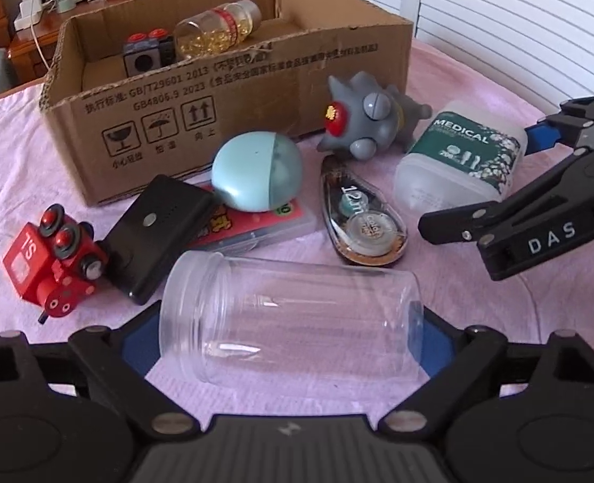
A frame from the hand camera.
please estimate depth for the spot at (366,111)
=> about 22.2 cm
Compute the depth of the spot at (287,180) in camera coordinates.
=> about 20.6 cm
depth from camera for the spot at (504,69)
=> about 51.3 cm
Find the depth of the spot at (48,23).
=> about 74.0 cm
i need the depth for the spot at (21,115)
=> about 31.4 cm
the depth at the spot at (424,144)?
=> about 20.6 cm
